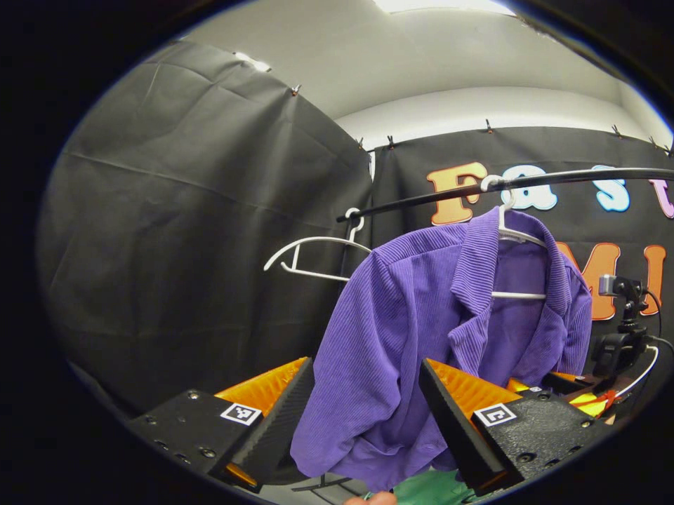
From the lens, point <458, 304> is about 8.0 in away.
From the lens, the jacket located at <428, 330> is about 8.9 in away.
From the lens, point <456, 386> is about 3.5 in away.
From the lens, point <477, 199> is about 27.8 in away.
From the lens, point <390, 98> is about 69.8 in away.
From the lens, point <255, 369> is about 20.3 in away.
